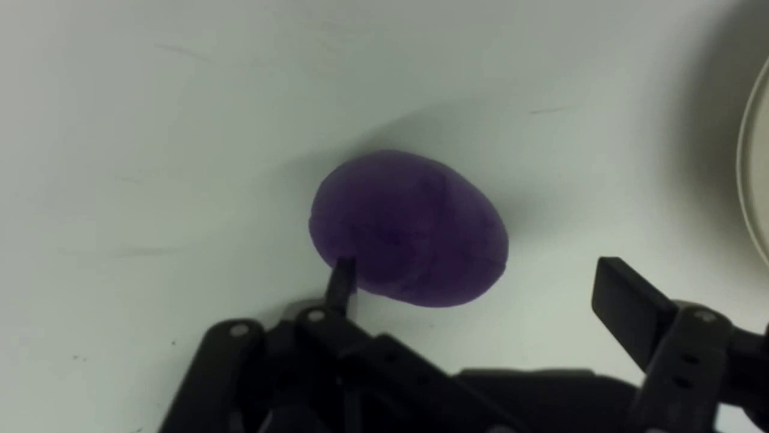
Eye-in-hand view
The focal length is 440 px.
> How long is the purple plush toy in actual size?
It's about 8.2 cm long.
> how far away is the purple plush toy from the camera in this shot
That's 16.0 cm.
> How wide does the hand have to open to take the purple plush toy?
5.7 cm, roughly.
